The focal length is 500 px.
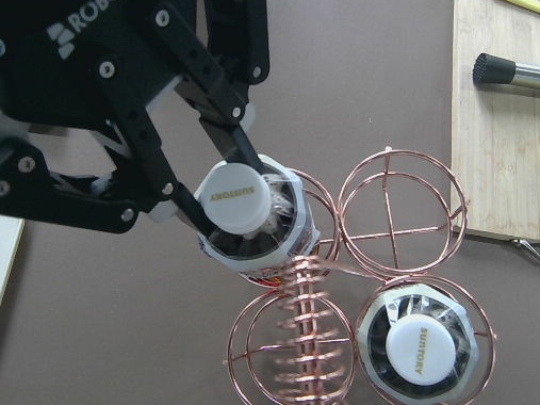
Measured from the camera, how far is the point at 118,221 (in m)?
0.198

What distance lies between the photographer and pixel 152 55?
0.556 feet

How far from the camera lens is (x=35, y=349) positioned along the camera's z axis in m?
0.439

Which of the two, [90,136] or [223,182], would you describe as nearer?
[223,182]

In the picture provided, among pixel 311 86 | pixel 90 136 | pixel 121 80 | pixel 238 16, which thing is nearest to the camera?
pixel 121 80

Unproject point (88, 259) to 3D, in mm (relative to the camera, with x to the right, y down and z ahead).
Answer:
(-169, 53, 467)

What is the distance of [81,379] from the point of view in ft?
1.421

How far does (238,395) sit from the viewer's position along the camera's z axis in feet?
1.434

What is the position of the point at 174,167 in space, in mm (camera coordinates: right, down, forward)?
(-97, -35, 503)

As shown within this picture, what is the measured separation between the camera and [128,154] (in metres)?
0.182

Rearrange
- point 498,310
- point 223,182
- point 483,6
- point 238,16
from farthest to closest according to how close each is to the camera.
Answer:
point 483,6, point 498,310, point 223,182, point 238,16

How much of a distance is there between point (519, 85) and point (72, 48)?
1.690 feet

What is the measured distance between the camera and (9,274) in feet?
1.493

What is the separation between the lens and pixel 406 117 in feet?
1.766

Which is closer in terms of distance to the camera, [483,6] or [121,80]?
[121,80]

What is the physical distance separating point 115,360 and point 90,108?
0.336m

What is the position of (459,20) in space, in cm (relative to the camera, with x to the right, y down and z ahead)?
(22.3, -21.4, 57.5)

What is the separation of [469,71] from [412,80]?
0.063 metres

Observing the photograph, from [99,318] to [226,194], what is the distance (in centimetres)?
25.9

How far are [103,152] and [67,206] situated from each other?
0.342 m

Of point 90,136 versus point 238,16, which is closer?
point 238,16

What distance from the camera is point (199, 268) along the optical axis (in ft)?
1.546

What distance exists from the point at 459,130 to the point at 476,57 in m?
0.104
